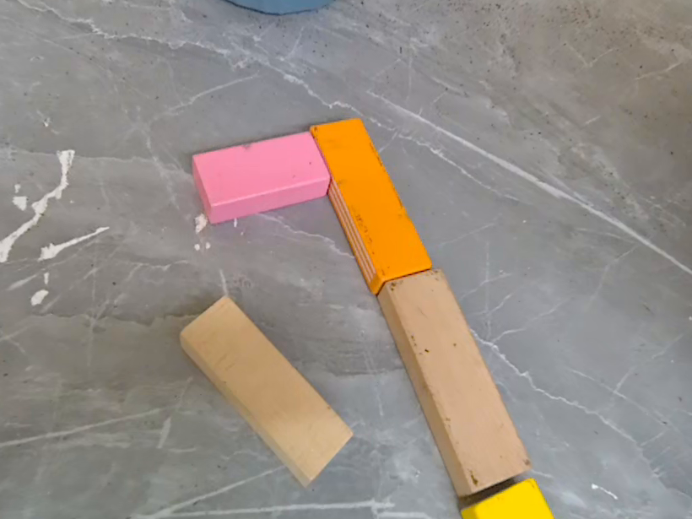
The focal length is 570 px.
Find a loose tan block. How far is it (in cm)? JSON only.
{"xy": [264, 388], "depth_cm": 22.1}
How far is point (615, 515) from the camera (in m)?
0.239
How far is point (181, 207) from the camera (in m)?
0.266
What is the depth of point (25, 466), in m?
0.206
